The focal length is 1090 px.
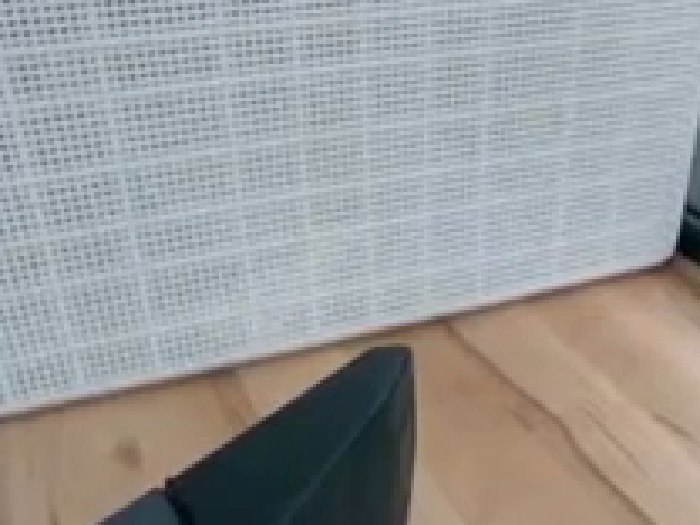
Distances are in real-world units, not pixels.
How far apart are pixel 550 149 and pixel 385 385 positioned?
0.388m

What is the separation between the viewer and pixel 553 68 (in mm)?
445

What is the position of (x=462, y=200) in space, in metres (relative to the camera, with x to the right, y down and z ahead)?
(0.049, -0.027, 0.467)

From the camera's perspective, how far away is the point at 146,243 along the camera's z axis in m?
0.432

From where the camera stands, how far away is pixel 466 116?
44.8 centimetres

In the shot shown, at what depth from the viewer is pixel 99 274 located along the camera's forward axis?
43.3cm

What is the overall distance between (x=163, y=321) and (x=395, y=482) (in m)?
0.359

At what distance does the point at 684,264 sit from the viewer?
535 mm

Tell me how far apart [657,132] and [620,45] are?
0.052 m

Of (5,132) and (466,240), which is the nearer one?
(5,132)

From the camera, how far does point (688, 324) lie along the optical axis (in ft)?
1.565

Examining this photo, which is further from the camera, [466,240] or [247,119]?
[466,240]

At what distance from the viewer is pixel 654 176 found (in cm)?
49.3

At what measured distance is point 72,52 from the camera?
382 millimetres

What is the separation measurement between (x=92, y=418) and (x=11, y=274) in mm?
65

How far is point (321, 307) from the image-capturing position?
470 mm

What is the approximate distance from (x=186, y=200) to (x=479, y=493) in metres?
0.155

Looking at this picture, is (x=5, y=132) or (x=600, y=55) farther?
(x=600, y=55)

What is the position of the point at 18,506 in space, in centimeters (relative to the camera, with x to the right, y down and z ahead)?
(-10.9, 8.3, 40.4)

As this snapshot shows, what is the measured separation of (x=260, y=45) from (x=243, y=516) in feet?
1.116

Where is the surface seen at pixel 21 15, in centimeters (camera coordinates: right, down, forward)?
(-10.2, -8.0, 37.4)
